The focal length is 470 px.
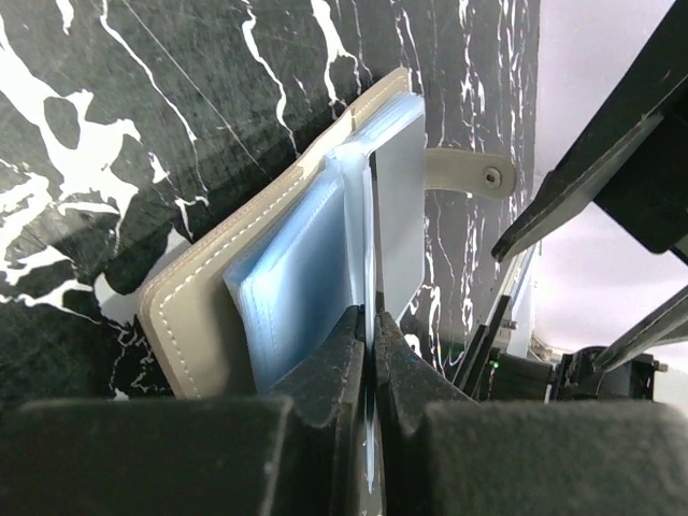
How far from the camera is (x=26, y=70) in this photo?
0.281ft

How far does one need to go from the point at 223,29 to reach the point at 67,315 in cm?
7.8

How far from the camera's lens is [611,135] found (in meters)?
0.155

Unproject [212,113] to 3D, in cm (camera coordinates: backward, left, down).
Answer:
(-12.2, 3.4, -3.7)

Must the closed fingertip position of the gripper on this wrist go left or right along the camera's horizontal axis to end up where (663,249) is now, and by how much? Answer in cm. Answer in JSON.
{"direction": "right", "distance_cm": 12.8}

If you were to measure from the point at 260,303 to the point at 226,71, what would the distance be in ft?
0.216

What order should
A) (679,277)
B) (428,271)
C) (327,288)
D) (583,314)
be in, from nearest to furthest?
(327,288), (428,271), (679,277), (583,314)

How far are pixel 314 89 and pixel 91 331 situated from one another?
10.1cm

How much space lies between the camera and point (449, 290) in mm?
325

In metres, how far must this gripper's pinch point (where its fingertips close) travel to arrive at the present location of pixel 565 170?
0.087

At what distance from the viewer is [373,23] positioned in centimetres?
18.5

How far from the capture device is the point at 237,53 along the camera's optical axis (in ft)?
0.416

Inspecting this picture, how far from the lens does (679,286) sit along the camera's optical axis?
0.586 m

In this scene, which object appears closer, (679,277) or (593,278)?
(679,277)

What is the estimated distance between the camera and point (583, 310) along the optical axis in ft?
2.266

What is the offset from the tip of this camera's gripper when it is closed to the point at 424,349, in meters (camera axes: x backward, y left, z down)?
(-0.148, -0.044, 0.040)

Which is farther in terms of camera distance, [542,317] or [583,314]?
[542,317]

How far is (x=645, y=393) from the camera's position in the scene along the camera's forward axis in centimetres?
36.4

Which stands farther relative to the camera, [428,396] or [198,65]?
[198,65]

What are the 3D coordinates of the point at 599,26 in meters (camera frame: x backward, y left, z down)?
(-0.462, -0.265, -0.240)

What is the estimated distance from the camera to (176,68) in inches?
4.40

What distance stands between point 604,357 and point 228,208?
12.6 centimetres

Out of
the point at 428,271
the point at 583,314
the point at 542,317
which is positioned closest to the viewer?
the point at 428,271

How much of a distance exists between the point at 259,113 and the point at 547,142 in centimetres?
51.0

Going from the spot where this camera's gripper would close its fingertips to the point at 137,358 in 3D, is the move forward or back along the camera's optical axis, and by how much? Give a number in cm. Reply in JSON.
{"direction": "back", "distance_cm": 3.5}

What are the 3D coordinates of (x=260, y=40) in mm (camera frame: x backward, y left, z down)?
(-133, 23, -62)

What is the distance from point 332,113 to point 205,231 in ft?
0.231
